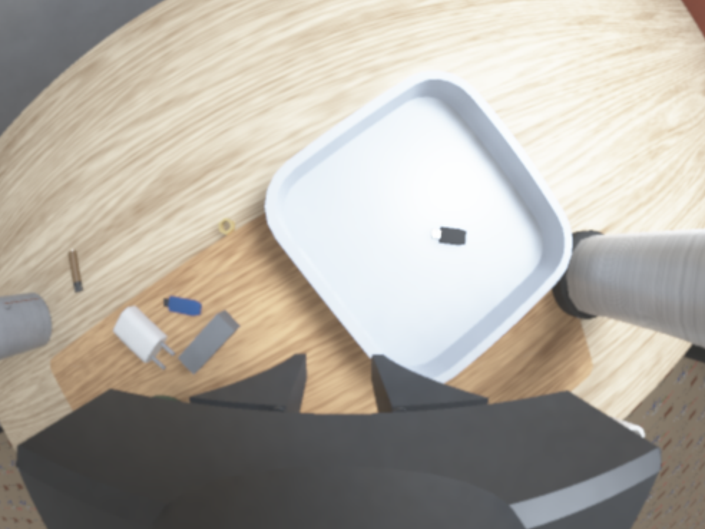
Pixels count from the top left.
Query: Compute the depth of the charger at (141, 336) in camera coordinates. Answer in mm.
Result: approx. 248 mm
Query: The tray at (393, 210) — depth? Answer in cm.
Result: approx. 27.6 cm
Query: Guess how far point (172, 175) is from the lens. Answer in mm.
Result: approx. 269 mm
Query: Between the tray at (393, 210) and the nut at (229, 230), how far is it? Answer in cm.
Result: approx. 13.9 cm
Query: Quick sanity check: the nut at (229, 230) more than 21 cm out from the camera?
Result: yes
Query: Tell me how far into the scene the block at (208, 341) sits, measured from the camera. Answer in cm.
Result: approx. 25.5 cm
